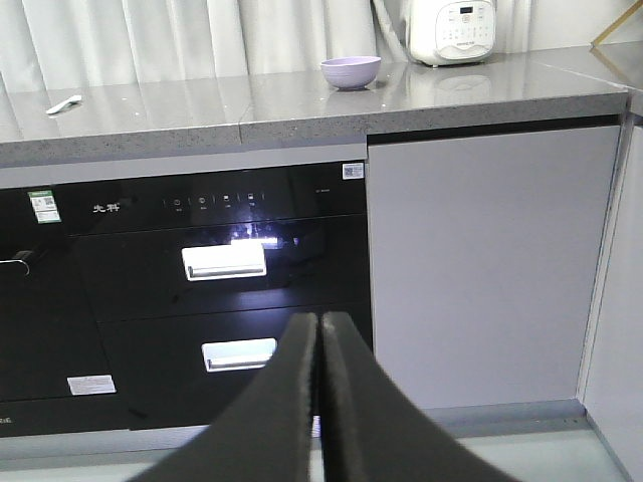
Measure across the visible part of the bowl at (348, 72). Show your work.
Physical size ≈ 11.7 cm
Endpoints: (323, 72), (377, 72)
Size in the image = 377 - 323 = 54 px
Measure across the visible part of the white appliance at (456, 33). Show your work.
Physical size ≈ 24.4 cm
Endpoints: (406, 33), (494, 33)
Size in the image = 494 - 406 = 88 px
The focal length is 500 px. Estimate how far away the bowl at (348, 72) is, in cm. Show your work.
Depth = focal length * physical size / size in the image = 500 * 11.7 / 54 = 108.3 cm
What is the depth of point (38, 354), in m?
1.123
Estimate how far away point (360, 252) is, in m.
1.030
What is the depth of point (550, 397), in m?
1.205
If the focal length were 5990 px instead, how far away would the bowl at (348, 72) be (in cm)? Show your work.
Depth = focal length * physical size / size in the image = 5990 * 11.7 / 54 = 1297.8 cm
